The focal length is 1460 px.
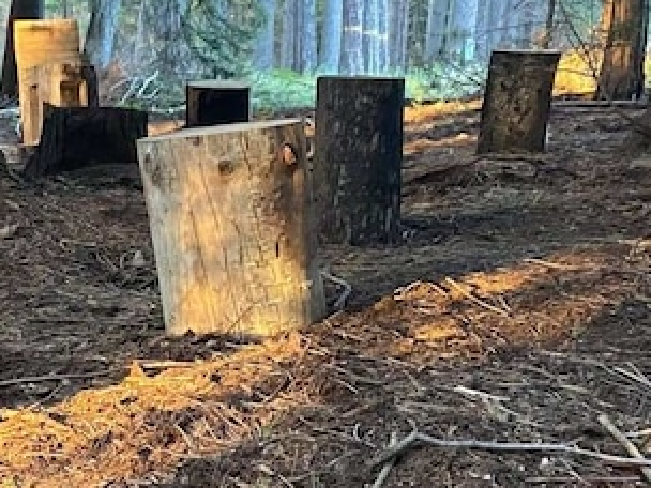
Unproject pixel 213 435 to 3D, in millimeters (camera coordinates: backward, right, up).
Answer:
(-4158, -323, -551)

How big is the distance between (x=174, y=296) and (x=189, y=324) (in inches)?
4.4

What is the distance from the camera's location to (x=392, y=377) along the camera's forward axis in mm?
4526

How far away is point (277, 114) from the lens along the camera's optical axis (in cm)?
1319

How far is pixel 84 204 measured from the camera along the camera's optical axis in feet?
22.7

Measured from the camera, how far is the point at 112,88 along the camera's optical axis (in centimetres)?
1845

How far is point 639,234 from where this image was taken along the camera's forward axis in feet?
20.8

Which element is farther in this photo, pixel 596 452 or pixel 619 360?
pixel 619 360

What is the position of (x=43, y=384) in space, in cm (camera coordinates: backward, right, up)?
(-469, -92, -46)

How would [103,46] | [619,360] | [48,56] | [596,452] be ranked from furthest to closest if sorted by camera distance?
1. [103,46]
2. [48,56]
3. [619,360]
4. [596,452]

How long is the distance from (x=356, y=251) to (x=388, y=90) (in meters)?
0.71

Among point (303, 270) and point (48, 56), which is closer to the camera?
point (303, 270)

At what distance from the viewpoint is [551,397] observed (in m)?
4.38

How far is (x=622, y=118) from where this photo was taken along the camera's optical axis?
35.5 ft

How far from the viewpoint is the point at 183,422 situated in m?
4.23

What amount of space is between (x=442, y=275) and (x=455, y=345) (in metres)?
0.88

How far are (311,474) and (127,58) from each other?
68.9 feet

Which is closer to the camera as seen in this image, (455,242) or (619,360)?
(619,360)

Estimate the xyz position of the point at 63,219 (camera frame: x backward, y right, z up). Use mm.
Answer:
(-6547, -1186, 112)

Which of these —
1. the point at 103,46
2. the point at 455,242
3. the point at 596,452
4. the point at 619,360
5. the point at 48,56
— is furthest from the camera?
the point at 103,46

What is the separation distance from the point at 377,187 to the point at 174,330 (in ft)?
5.42

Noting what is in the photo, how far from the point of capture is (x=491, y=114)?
29.3 feet

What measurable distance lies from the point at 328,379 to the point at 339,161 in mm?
2137
